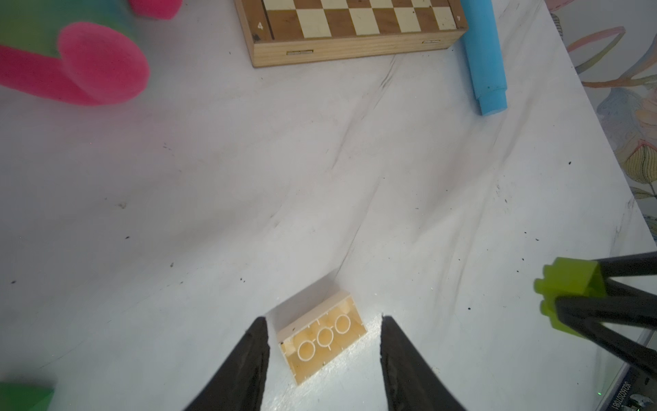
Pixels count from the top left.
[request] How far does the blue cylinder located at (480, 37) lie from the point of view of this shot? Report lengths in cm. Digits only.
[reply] 26.4
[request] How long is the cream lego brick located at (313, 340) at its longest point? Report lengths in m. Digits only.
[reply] 0.062
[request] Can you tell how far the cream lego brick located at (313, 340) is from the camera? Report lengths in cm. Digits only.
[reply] 16.9
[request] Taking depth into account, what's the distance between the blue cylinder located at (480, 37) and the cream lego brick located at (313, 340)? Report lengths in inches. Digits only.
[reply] 13.5
